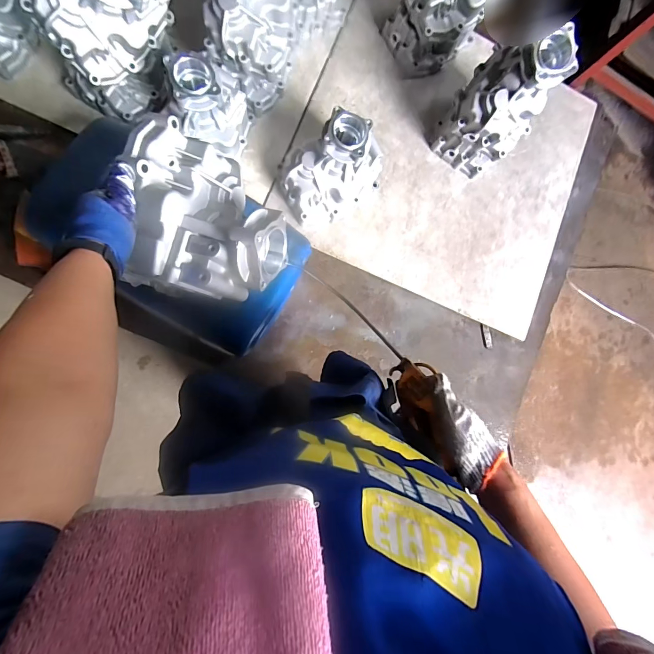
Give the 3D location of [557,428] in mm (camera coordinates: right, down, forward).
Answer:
(965, 424, 1489)

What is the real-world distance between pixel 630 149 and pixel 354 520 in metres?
2.124

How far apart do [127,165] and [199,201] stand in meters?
0.095

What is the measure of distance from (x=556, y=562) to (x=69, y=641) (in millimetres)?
410

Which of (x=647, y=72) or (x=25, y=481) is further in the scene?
(x=647, y=72)

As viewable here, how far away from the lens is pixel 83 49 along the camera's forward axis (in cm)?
67.8

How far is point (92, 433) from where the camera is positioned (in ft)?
0.769

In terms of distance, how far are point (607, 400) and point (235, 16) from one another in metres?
1.879

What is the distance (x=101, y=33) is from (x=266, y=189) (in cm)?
41.3

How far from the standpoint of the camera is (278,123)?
917 mm

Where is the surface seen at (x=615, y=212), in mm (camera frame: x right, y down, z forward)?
(1245, -494, 1536)

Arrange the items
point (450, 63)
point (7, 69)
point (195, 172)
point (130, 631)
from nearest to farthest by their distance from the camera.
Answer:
point (130, 631)
point (195, 172)
point (7, 69)
point (450, 63)

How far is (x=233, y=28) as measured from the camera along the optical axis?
0.711 metres

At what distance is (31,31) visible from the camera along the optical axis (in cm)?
79.7

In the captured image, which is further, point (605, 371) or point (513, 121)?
point (605, 371)

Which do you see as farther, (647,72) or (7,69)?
(647,72)

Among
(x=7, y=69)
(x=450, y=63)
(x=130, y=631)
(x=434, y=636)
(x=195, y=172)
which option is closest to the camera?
(x=130, y=631)

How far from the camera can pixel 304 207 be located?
864 mm

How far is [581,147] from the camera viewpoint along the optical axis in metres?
1.071

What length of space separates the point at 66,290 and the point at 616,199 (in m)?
1.992

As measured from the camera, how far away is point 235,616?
0.370 ft

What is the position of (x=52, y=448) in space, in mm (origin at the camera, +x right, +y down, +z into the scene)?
(-159, 70, 206)

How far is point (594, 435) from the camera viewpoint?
1.530 m
